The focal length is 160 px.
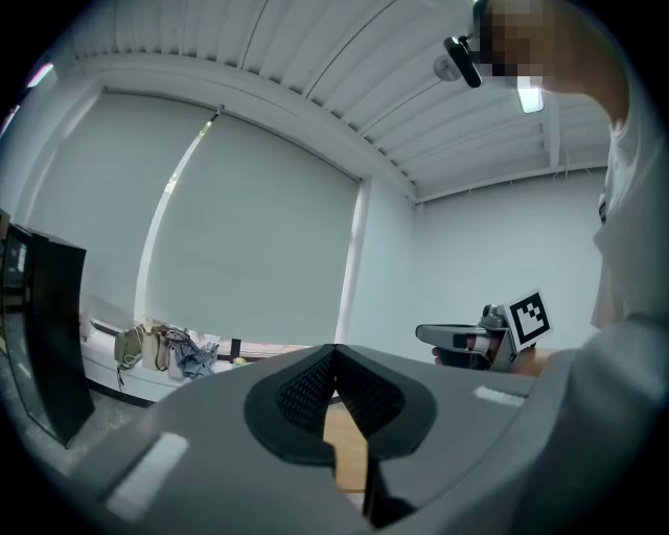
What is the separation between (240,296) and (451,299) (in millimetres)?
2203

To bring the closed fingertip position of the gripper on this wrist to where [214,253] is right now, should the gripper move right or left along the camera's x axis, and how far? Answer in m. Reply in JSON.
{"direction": "left", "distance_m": 0.910}

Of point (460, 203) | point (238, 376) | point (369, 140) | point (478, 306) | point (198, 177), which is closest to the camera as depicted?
point (238, 376)

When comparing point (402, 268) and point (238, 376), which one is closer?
point (238, 376)

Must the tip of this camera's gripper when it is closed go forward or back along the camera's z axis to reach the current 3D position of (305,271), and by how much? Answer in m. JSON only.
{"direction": "forward", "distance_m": 1.305}

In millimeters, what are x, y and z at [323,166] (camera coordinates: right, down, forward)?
(-121, -1110, 1569)

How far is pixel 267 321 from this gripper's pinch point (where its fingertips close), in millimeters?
1301

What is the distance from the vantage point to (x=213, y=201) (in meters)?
1.006

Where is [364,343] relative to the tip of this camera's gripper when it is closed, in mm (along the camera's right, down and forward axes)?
(301, 743, 1420)

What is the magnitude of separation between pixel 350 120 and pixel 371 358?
2.078 metres

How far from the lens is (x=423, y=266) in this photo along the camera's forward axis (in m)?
1.986

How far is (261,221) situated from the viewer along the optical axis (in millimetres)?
1220

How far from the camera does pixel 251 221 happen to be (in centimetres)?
117.4

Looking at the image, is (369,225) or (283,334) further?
(369,225)

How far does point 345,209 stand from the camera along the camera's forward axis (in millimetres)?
1702

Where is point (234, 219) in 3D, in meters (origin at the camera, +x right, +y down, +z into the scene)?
(-0.790, -0.372, 1.101)

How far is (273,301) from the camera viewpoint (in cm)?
125.0

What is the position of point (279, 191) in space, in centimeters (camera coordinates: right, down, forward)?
(-49.5, -67.9, 130.2)

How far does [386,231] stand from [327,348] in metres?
1.865

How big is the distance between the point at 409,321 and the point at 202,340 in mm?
2299

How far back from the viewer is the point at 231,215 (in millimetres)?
1088

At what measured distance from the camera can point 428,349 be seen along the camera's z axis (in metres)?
1.674

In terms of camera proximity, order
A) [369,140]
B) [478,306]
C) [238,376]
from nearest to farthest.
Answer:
[238,376] < [478,306] < [369,140]

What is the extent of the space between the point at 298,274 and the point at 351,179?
1330 millimetres

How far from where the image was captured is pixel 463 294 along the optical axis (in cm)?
153.2

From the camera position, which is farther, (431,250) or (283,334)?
(431,250)

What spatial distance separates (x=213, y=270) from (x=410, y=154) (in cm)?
241.1
